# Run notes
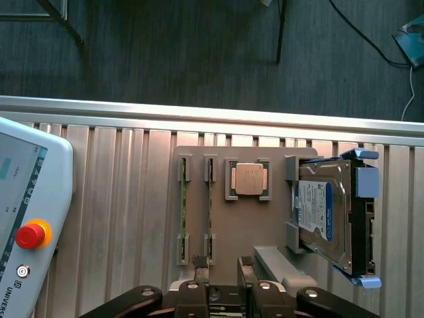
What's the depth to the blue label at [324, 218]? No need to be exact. 27 centimetres
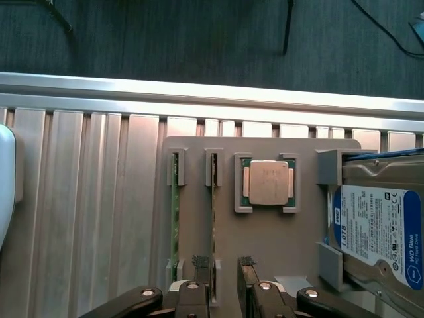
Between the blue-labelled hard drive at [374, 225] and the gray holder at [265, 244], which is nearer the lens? the blue-labelled hard drive
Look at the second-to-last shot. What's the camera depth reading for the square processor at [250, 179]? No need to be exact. 36 centimetres
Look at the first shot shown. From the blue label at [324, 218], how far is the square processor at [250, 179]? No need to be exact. 12 centimetres
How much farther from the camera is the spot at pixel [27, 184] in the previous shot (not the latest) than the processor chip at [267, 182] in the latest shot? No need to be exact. 8 centimetres
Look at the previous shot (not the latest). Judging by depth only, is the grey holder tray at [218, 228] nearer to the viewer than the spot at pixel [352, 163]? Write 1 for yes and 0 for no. 0
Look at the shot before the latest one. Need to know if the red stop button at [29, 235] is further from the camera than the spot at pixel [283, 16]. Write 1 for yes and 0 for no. 0
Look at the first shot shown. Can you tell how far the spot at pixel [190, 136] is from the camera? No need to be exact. 38 centimetres
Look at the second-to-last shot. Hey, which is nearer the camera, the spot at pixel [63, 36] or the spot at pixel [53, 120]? the spot at pixel [53, 120]
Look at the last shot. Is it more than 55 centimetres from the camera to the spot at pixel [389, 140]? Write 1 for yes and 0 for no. 0
